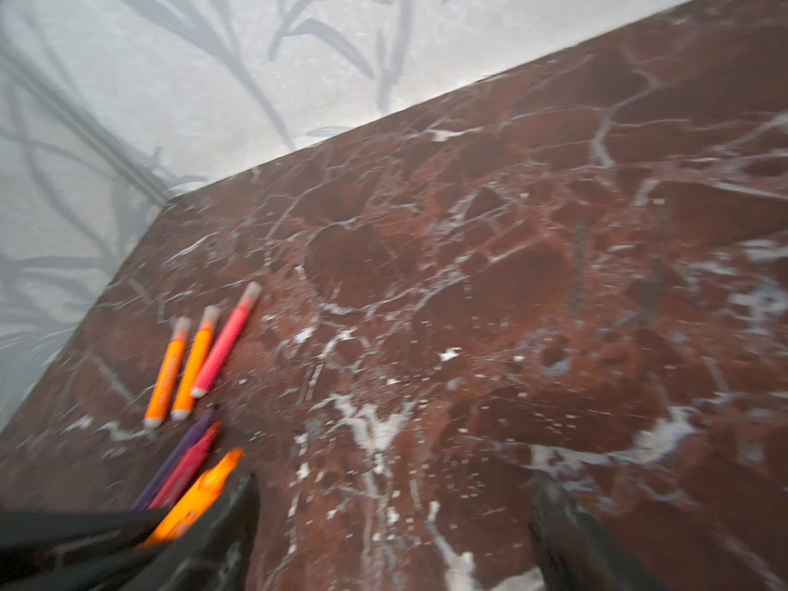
Suppose the gripper slides to the right. Is it moving away from the orange pen at (157, 407)? True or false? True.
left or right: which way must the red pen at (220, 351) be moved to line up with the gripper? Right.
Right or left — which way should the gripper go to line up with the purple pen at (200, 427)? Left.
